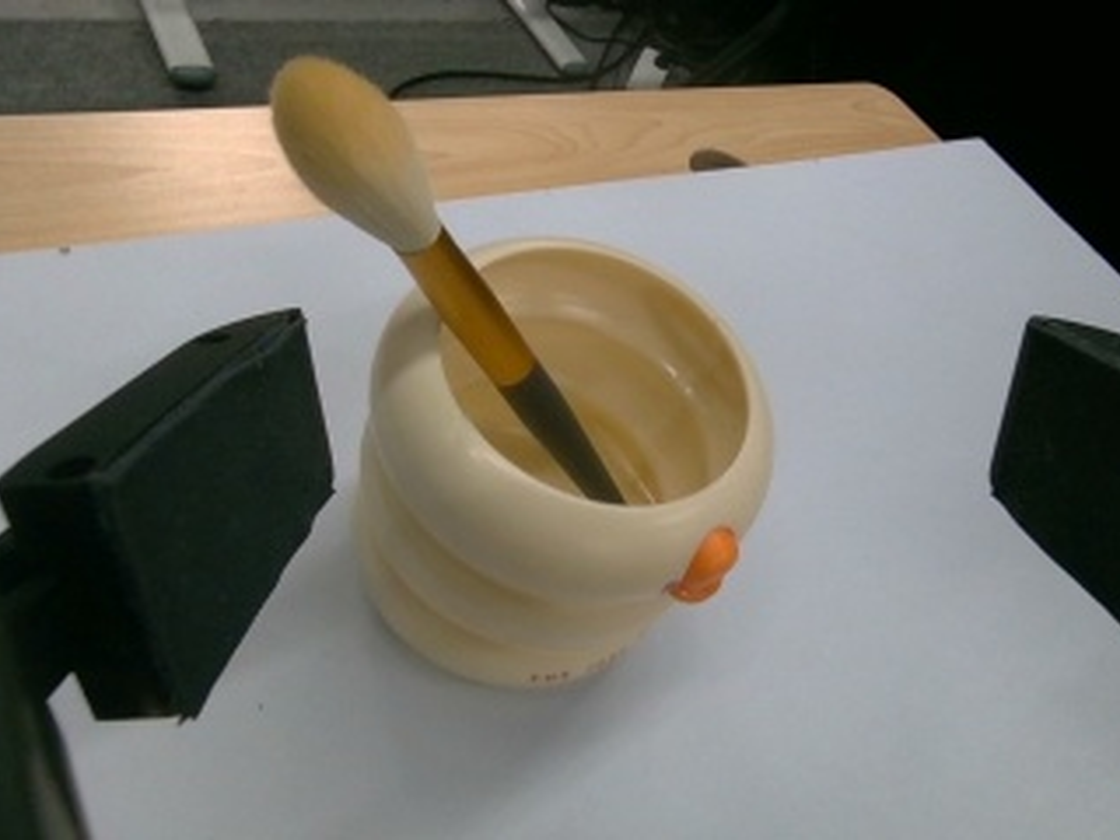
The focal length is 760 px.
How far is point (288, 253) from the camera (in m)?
0.30
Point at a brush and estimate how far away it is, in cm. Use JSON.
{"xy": [439, 264], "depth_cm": 14.5}
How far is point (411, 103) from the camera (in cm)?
41.9
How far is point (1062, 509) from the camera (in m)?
0.08
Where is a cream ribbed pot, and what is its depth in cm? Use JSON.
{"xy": [565, 509], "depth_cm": 16.0}
